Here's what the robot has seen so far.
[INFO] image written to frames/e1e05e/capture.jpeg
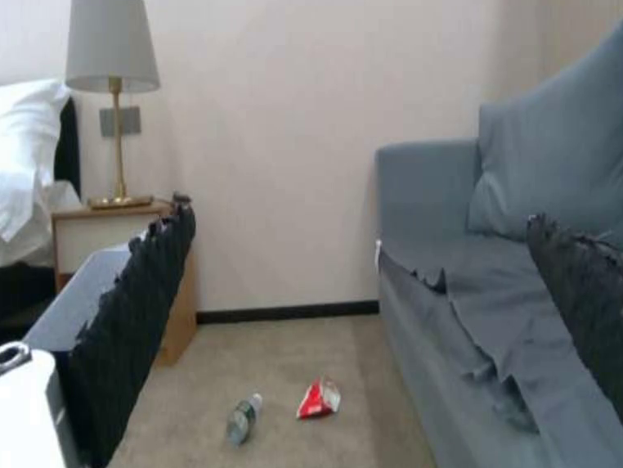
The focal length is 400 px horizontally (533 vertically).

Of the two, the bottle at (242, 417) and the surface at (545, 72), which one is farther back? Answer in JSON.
{"result": "surface at (545, 72)"}
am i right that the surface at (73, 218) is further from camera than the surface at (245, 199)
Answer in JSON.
{"result": false}
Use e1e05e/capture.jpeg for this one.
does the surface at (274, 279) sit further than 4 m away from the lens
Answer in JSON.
{"result": false}
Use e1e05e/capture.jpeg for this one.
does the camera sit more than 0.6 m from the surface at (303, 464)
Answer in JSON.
{"result": true}
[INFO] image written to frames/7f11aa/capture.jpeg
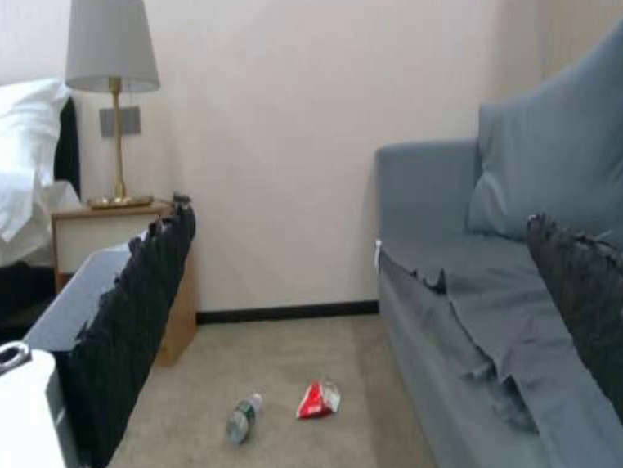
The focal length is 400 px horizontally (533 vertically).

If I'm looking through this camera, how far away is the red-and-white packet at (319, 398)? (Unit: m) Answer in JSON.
{"result_m": 1.16}
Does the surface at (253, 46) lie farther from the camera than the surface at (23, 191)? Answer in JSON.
{"result": true}
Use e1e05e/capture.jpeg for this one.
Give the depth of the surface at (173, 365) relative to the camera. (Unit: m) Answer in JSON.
{"result_m": 1.47}
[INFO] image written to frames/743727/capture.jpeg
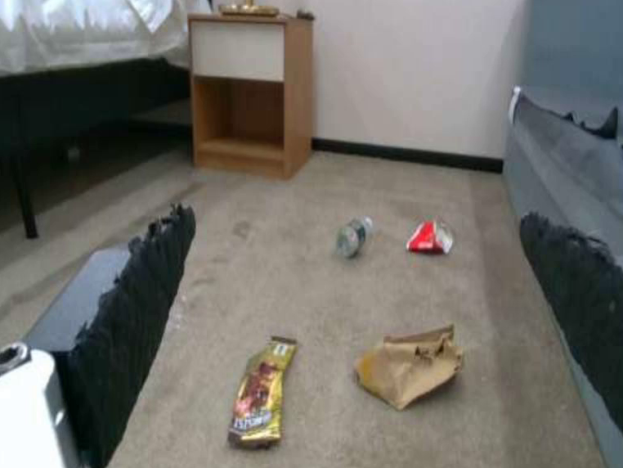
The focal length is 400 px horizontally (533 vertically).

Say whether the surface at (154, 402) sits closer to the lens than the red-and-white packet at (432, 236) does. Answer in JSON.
{"result": true}
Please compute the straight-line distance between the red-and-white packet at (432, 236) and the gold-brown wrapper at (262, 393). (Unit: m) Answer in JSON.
{"result_m": 0.64}
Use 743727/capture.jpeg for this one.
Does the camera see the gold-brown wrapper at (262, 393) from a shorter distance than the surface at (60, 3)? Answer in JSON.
{"result": true}
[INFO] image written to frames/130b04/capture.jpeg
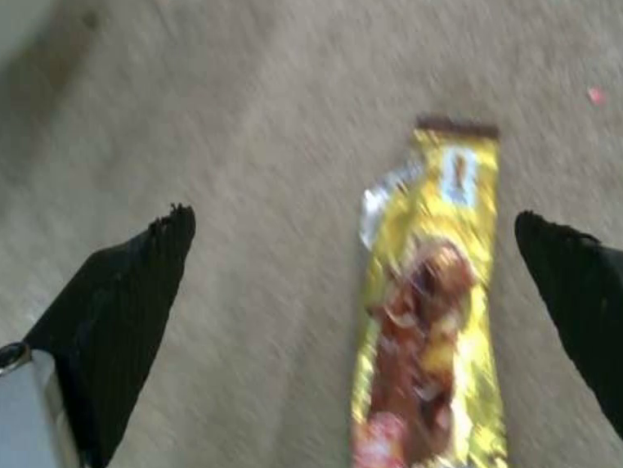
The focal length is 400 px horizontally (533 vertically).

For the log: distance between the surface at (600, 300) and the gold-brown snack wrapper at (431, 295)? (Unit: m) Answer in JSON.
{"result_m": 0.12}
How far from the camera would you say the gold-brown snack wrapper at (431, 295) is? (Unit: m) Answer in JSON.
{"result_m": 0.21}
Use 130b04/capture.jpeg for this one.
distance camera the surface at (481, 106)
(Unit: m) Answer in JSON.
{"result_m": 0.25}
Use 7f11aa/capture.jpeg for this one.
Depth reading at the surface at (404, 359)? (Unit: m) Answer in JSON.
{"result_m": 1.10}
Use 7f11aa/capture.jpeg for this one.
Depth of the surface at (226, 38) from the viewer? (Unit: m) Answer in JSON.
{"result_m": 1.77}
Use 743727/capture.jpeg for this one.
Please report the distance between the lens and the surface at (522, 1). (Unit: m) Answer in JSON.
{"result_m": 1.48}
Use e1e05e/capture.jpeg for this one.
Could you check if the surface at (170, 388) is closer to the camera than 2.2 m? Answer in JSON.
{"result": true}
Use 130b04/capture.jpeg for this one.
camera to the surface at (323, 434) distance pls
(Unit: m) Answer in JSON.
{"result_m": 0.21}
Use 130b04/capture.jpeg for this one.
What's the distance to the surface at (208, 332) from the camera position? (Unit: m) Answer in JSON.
{"result_m": 0.24}
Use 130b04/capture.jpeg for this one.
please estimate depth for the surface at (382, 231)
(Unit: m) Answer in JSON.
{"result_m": 0.23}
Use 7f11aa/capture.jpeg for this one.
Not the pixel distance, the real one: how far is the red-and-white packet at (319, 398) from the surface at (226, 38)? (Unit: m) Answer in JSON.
{"result_m": 1.25}
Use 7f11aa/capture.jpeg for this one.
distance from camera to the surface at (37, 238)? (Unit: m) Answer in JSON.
{"result_m": 1.34}
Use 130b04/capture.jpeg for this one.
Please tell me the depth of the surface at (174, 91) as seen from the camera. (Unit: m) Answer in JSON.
{"result_m": 0.30}
